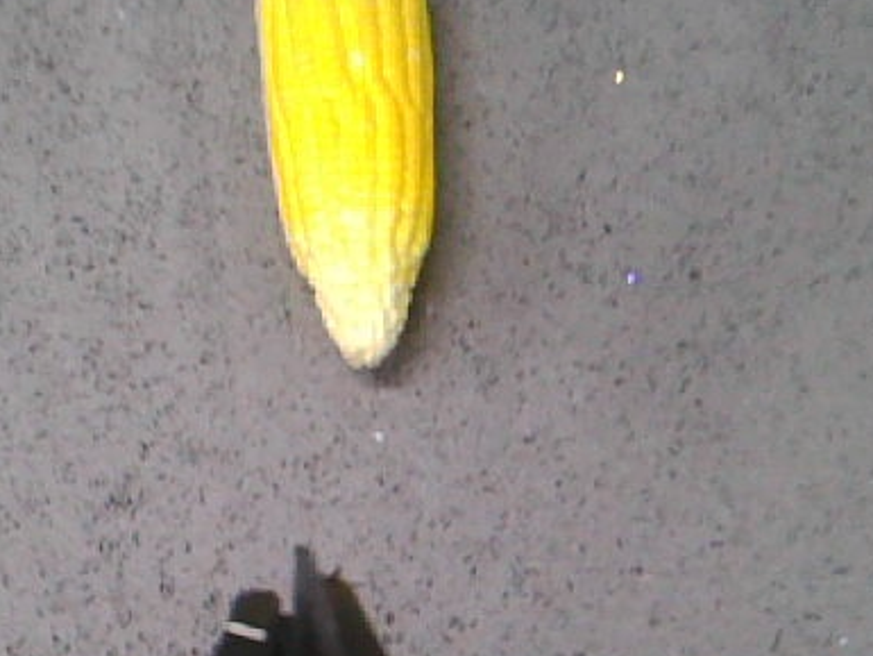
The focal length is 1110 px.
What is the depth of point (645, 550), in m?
0.267
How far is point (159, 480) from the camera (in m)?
0.281
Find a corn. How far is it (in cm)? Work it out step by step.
Position in the image: (343, 28)
Edge pixels: (268, 114), (432, 99)
Size in pixels = √((432 - 268)² + (114 - 99)²) = 165 px
Real size ≈ 4.5 cm
Distance from the camera = focal length × real size / size in pixels = 1110 × 4.5 / 165 = 30.3 cm
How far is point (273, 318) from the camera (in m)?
0.307
